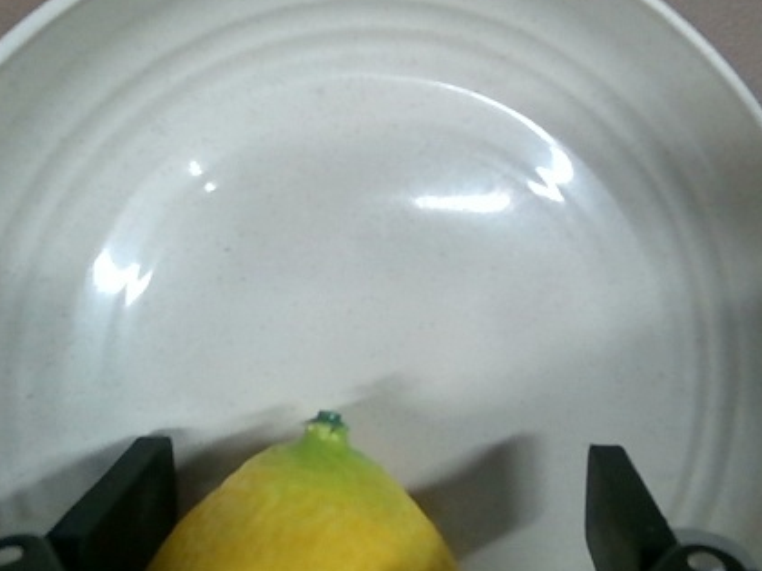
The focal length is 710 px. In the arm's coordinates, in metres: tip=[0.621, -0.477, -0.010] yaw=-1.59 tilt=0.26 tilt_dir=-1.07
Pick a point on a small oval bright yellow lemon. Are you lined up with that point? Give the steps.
Small oval bright yellow lemon: at (302, 539)
Going straight down, the gripper lands at: (380, 478)
Error right in the picture ≈ -0.021 m
Error up in the picture ≈ 0.007 m (measured parallel to the ground, though from here the point appears below the landing spot)
Picture right, in the arm's axes = (cos(yaw), sin(yaw)) = (cos(-1.59), sin(-1.59)) = (-0.019, -1.000)
Picture up, in the arm's axes = (-sin(yaw), cos(yaw)) = (1.000, -0.019)
Move = error right · picture right + error up · picture up = -0.021 · (-0.019, -1.000) + 0.007 · (1.000, -0.019) = (0.007, 0.021) m
Target = tip + move = (0.621, -0.477) + (0.007, 0.021) = (0.628, -0.456) m
Distance to move = √(0.007² + 0.021²) = 0.022 m
Lined up (within 0.02 m)? 0.022 ≥ 0.02, so no
